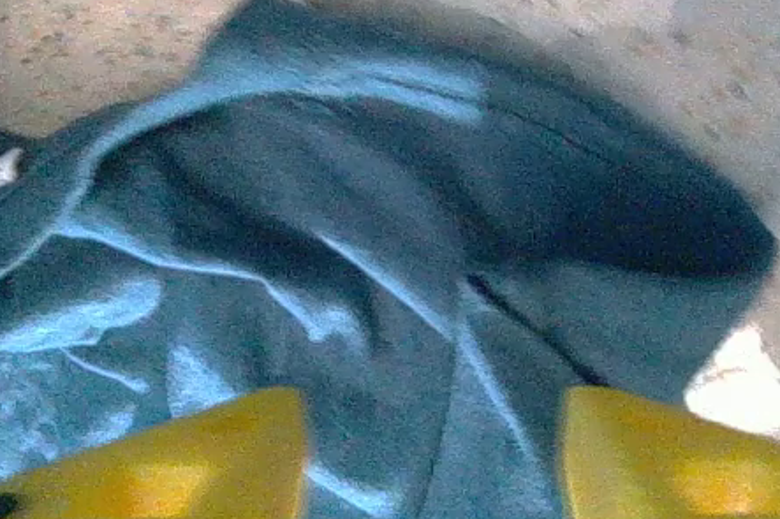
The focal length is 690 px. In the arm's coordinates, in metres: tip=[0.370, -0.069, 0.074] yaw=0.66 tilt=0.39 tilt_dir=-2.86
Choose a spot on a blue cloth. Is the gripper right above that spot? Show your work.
Blue cloth: pixel (426, 236)
Going straight down, the gripper lands at: (523, 261)
Error right in the picture ≈ -0.020 m
Error up in the picture ≈ 0.002 m
Picture right, in the arm's axes = (cos(yaw), sin(yaw)) = (cos(0.66), sin(0.66)) = (0.790, 0.613)
Picture up, in the arm's axes = (-sin(yaw), cos(yaw)) = (-0.613, 0.790)
Move = error right · picture right + error up · picture up = -0.020 · (0.790, 0.613) + 0.002 · (-0.613, 0.790) = (-0.017, -0.011) m
New position = tip + move = (0.370, -0.069) + (-0.017, -0.011) = (0.353, -0.080) m
Distance to move = √((-0.017)² + (-0.011)²) = 0.02025 m
Lined up (within 0.02 m)? 0.02025 ≥ 0.02, so no
